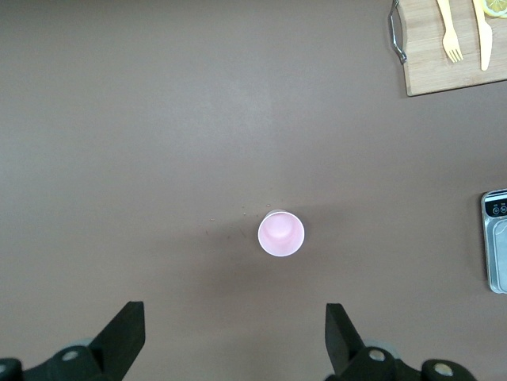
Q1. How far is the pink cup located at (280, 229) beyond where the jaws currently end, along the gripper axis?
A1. It's 42.1 cm.

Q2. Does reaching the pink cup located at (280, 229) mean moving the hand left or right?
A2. I'd say right.

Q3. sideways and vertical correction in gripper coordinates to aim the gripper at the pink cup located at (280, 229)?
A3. Move 5.7 cm to the right and 4.3 cm down.

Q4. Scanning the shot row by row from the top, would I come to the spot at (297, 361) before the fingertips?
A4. No.

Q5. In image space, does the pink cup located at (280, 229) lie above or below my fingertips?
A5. In the frame, the pink cup located at (280, 229) is above the fingertips.

